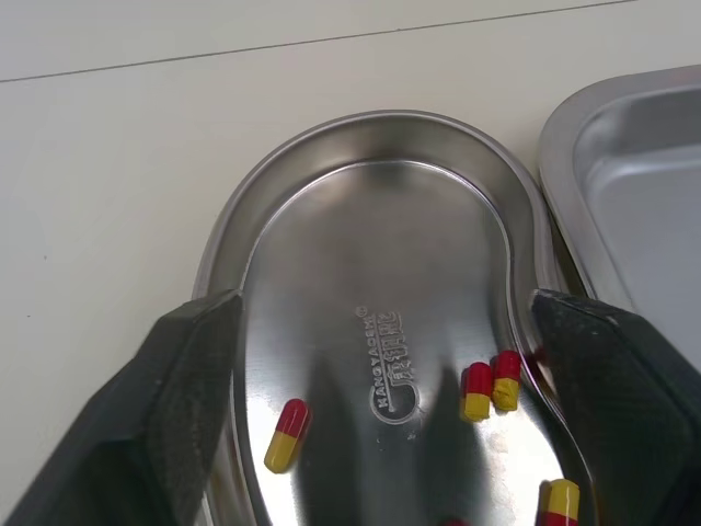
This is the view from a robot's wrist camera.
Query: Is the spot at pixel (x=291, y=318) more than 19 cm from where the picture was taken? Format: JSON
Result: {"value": false}
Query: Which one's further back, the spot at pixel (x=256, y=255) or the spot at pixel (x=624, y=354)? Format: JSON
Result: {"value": "spot at pixel (x=256, y=255)"}
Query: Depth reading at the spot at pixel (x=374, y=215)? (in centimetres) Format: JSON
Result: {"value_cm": 16.2}
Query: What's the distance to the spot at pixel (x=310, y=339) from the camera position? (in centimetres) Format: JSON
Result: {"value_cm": 13.8}
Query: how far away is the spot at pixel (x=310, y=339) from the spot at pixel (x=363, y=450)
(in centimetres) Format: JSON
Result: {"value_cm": 3.7}
